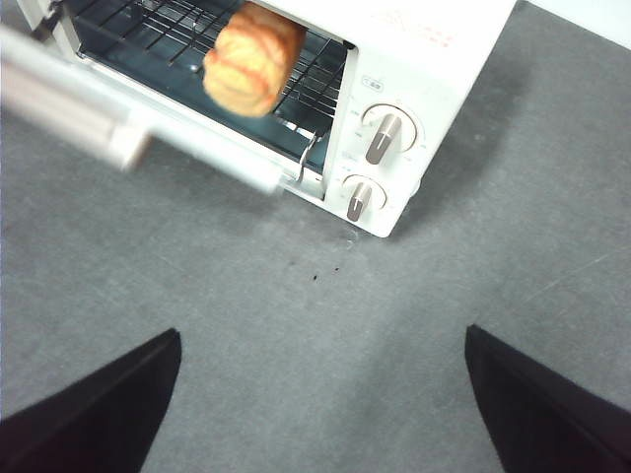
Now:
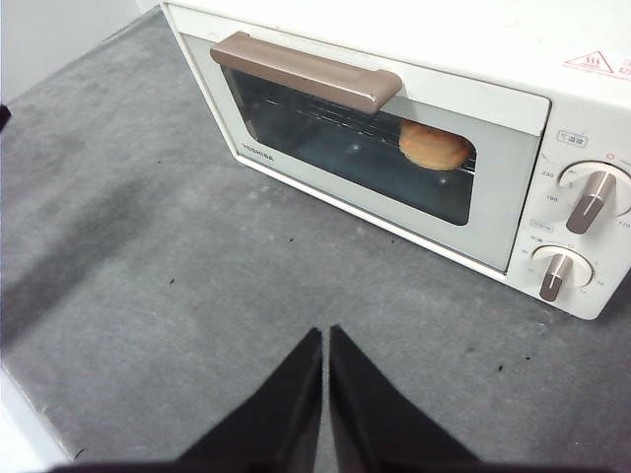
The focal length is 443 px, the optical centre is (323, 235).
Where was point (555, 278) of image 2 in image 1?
[358, 202]
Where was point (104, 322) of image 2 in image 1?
out of view
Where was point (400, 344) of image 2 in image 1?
[232, 261]
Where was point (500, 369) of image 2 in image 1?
[315, 278]
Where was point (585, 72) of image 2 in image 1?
[386, 24]
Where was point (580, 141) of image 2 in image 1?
[378, 86]
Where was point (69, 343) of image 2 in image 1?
out of view
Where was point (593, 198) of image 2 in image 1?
[383, 135]
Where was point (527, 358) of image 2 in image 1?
[336, 268]
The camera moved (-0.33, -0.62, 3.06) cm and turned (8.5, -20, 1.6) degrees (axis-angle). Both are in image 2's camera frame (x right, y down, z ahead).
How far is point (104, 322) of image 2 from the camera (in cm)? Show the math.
Match in image 1: out of view, so can't triangulate
Depth ≈ 42.6 cm
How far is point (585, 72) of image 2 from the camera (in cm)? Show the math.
Match in image 1: (386, 24)
Lens distortion: small
Without the rotation = (386, 24) rotated by (-8.5, 20, -1.6) degrees = (544, 78)
Disparity in x = 544 - 585 = -41 px
Pixels from centre = 544 - 323 = 221 px
Depth = (focal length · move right - pixels from centre · move ahead) / disparity = (443 · (-0.33) - 221 · 3.06) / (-41) = (-146.19 - 676.26) / (-41) = -822.45 / (-41) = 20.1 cm
